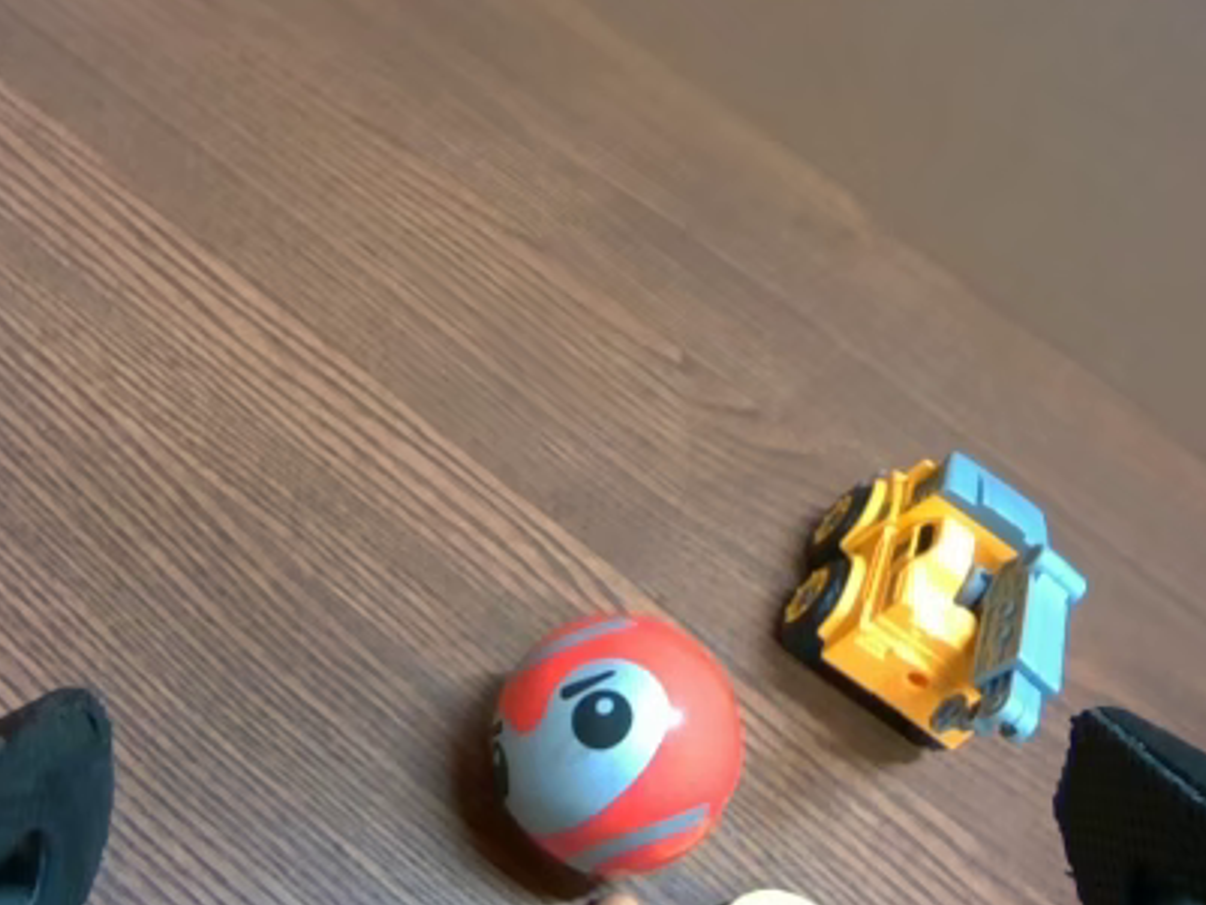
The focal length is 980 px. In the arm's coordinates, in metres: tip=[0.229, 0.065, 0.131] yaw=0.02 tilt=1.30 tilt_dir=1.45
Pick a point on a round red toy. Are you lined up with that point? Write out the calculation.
Round red toy: at (621, 729)
Spot straight below the gripper: below the picture
Gap right in the picture ~ 0.052 m
Gap up in the picture ~ 0.056 m
Picture right, in the arm's axes = (cos(yaw), sin(yaw)) = (cos(0.02), sin(0.02)) = (1.000, 0.020)
Picture up, in the arm's axes = (-sin(yaw), cos(yaw)) = (-0.020, 1.000)
Move = gap right * picture right + gap up * picture up = 0.052 * (1.000, 0.020) + 0.056 * (-0.020, 1.000) = (0.051, 0.057) m
Target = tip + move = (0.229, 0.065) + (0.051, 0.057) = (0.280, 0.122) m
Length of the move = sqrt(0.051**2 + 0.057**2) = 0.076 m
Lined up (within 0.02 m)? 0.076 >= 0.02, so no
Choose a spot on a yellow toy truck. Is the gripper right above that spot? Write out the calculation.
Yellow toy truck: at (933, 602)
Spot straight below the gripper: below the picture
Gap right in the picture ~ 0.152 m
Gap up in the picture ~ 0.118 m
Picture right, in the arm's axes = (cos(yaw), sin(yaw)) = (cos(0.02), sin(0.02)) = (1.000, 0.020)
Picture up, in the arm's axes = (-sin(yaw), cos(yaw)) = (-0.020, 1.000)
Move = gap right * picture right + gap up * picture up = 0.152 * (1.000, 0.020) + 0.118 * (-0.020, 1.000) = (0.150, 0.121) m
Target = tip + move = (0.229, 0.065) + (0.150, 0.121) = (0.379, 0.186) m
Length of the move = sqrt(0.150**2 + 0.121**2) = 0.193 m
Lined up (within 0.02 m)? 0.193 >= 0.02, so no
